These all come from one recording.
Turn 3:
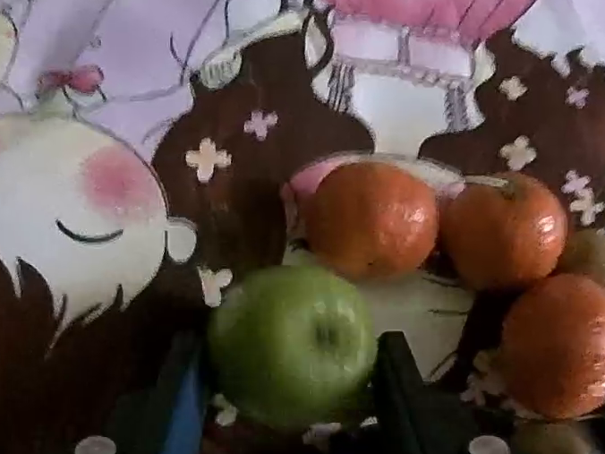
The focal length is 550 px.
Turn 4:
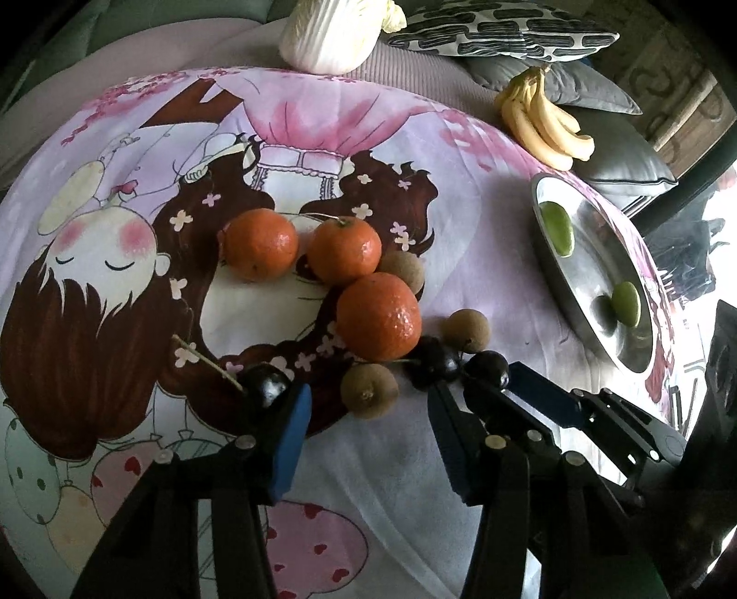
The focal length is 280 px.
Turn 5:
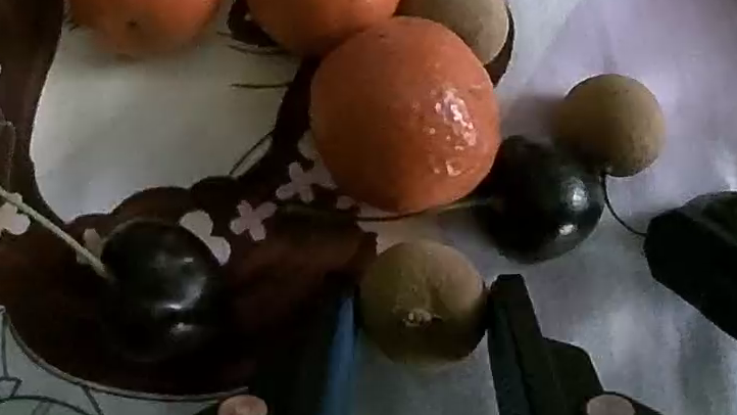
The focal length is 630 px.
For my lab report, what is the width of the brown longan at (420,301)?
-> 0.024 meters
